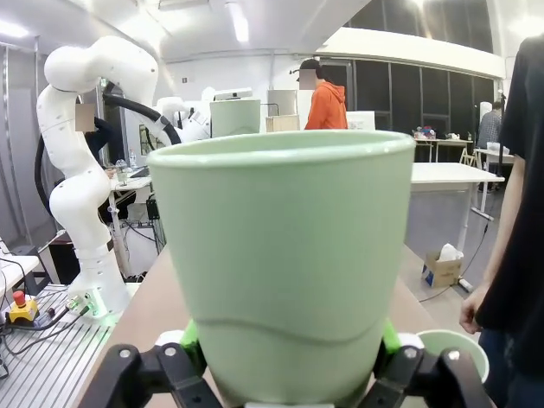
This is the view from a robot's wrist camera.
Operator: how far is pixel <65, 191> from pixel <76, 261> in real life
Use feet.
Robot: roughly 5.8 ft
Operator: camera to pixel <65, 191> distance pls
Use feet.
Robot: roughly 2.1 ft
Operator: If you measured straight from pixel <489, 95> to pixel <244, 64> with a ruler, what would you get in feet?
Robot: roughly 17.1 ft
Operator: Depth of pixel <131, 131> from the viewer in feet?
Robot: roughly 11.8 ft
